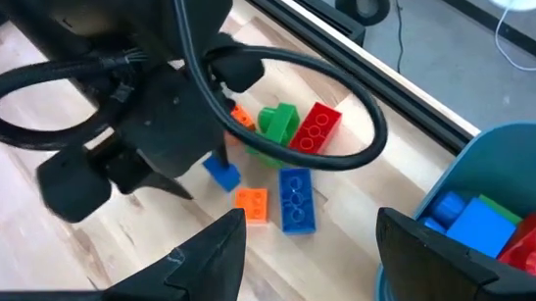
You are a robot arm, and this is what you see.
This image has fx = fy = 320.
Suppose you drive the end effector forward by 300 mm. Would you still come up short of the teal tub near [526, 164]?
no

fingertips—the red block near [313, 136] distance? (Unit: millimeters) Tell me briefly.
I'd put it at 229 mm.

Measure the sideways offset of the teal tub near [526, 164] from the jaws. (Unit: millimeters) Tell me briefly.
About 173 mm right, I think.

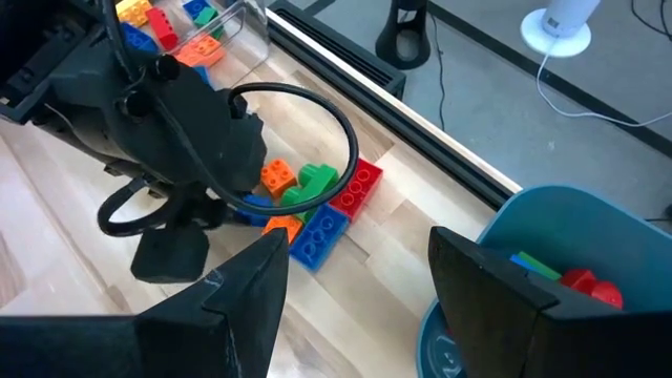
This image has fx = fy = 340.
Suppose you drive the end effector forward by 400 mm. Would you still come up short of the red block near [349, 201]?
no

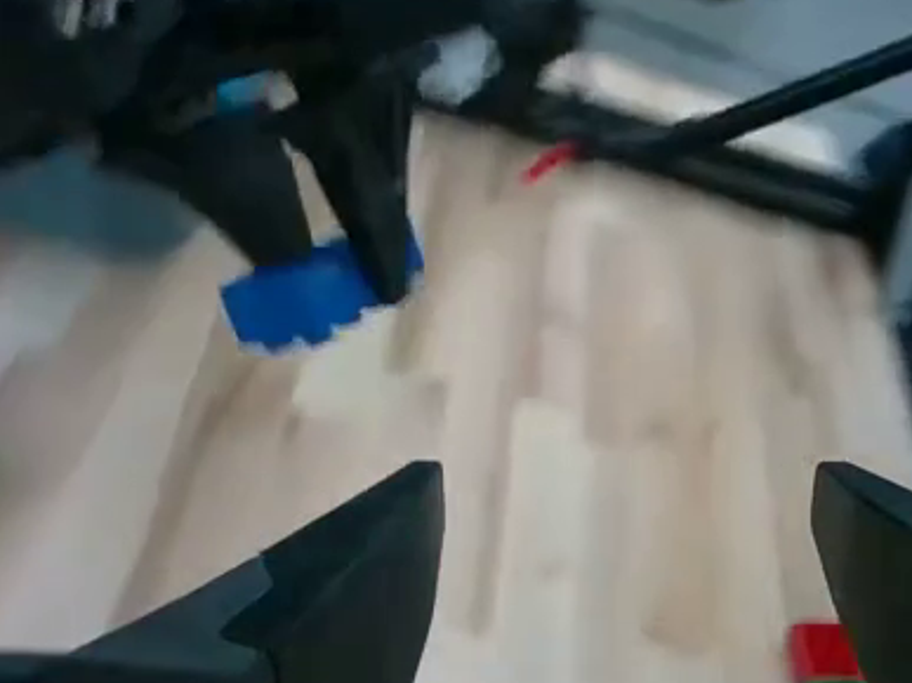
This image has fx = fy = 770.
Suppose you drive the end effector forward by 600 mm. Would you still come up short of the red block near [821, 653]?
no

